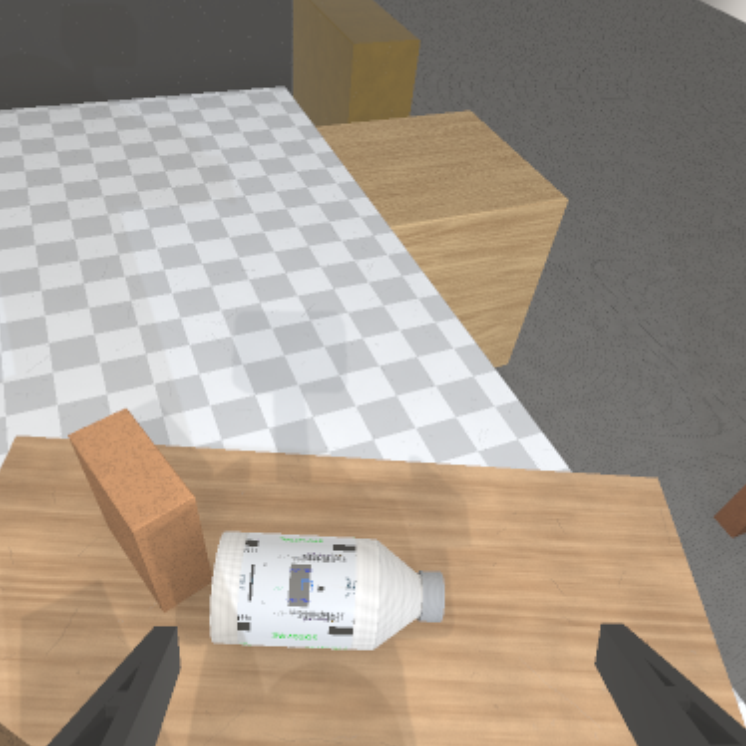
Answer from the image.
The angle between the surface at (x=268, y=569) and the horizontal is 6 degrees.
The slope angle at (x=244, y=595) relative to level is 33 degrees.
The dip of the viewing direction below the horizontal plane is 45 degrees.
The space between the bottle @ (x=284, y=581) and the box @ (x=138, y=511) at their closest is 10 mm.
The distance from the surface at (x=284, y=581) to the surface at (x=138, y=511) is 88 mm.
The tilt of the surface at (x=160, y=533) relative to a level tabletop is 90 degrees.
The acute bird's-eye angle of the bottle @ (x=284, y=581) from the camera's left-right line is 0 degrees.
